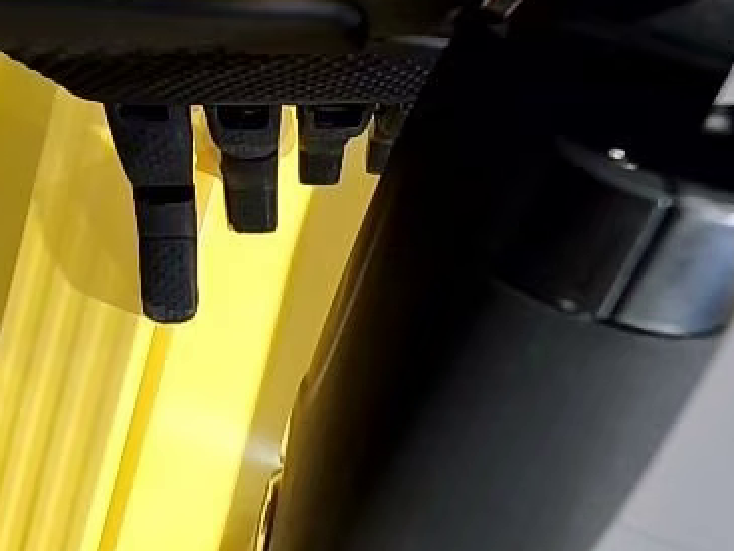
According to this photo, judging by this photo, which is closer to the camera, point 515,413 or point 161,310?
point 515,413

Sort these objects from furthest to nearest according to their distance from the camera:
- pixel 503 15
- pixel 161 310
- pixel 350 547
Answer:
pixel 161 310 → pixel 350 547 → pixel 503 15

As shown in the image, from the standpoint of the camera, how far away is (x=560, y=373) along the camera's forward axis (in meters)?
0.06

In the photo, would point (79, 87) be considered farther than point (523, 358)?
Yes

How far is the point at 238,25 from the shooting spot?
0.196 feet

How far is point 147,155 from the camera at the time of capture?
125 mm

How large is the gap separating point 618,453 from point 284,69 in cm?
5.9

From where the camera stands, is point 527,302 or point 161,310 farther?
point 161,310

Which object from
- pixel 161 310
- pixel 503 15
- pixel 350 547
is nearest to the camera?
pixel 503 15

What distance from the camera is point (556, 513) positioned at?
0.231ft

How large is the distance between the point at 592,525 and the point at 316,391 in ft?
0.11

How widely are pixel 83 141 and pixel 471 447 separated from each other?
0.482 feet

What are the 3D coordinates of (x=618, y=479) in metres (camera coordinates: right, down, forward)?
(0.026, 0.022, 0.072)

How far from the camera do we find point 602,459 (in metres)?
0.07

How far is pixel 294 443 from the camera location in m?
0.09

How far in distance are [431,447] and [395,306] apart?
0.01 metres

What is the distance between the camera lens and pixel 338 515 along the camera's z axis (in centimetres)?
7.6

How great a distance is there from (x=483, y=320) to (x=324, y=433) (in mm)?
28

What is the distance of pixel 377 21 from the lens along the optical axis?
0.201ft

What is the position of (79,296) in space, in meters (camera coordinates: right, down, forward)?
(-0.088, 0.007, 0.178)

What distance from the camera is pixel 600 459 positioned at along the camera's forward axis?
0.07m

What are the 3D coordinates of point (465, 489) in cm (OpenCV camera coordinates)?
(1.0, 2.2, 6.8)

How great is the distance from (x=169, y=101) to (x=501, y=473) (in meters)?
0.07
